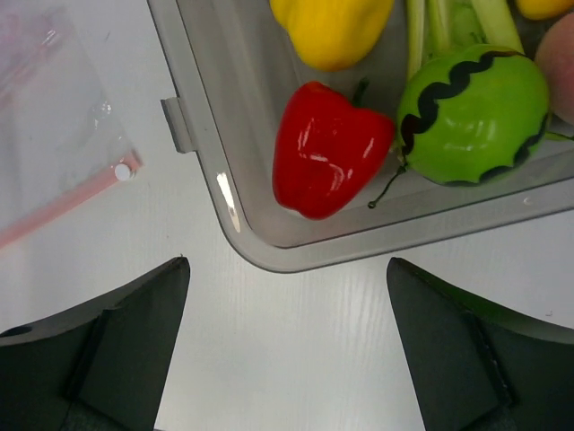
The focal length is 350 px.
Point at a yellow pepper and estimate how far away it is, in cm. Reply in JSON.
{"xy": [332, 27], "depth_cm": 21.0}
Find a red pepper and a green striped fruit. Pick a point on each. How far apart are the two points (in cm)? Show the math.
Red pepper: pixel (327, 148), depth ≈ 21.8 cm
Green striped fruit: pixel (471, 112), depth ≈ 18.0 cm
Difference in the image plane ≈ 7.1 cm
Depth difference = 21.8 - 18.0 = 3.8 cm
Distance = √(difference in the image plane² + depth difference²) = √(7.1² + 3.8²) = 8.1 cm
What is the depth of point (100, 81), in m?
0.32
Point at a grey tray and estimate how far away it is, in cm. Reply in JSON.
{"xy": [269, 251], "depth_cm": 22.1}
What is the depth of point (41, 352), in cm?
6.2
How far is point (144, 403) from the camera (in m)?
0.11
